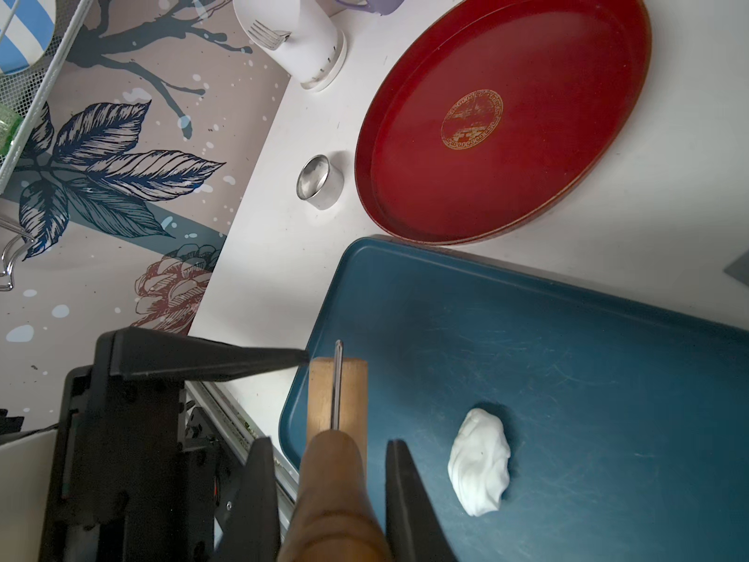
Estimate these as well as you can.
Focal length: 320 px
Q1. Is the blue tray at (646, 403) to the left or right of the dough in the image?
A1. Right

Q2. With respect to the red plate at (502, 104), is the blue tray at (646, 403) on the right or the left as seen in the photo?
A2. Right

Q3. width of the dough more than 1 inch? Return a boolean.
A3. True

